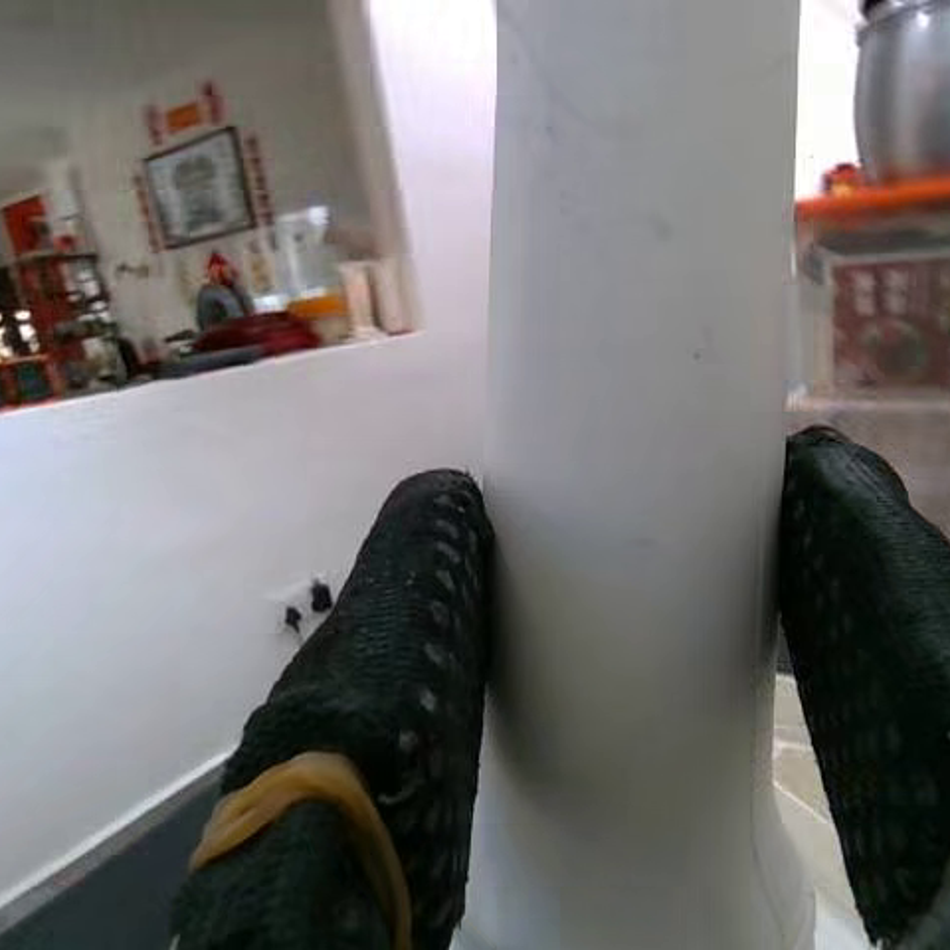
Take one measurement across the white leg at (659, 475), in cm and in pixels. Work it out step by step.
Actual size ≈ 3.1 cm
Endpoints: (485, 475), (780, 475)
Size in pixels = 780 - 485 = 295 px
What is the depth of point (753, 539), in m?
0.082
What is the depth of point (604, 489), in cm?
7.8
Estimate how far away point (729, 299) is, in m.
0.076
